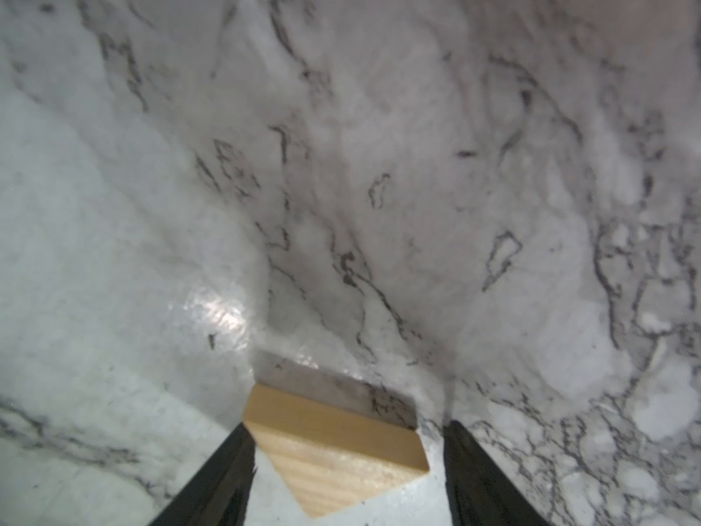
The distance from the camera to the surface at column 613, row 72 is 6.9 cm.
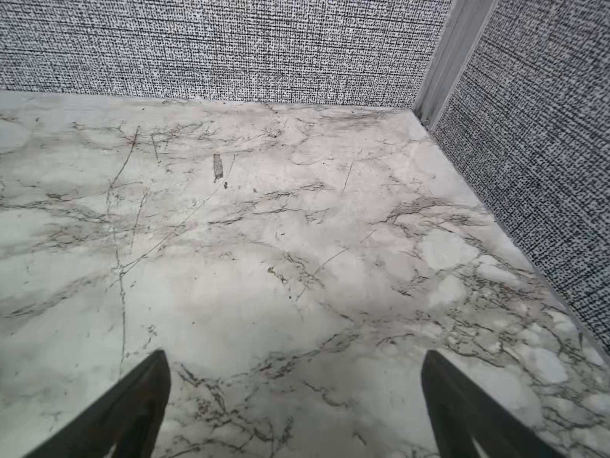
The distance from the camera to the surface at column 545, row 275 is 29.6 cm.
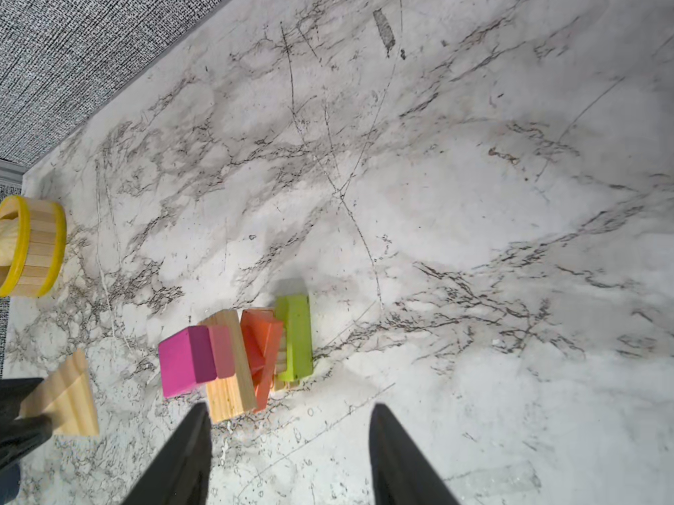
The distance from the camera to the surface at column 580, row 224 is 21.1 cm.
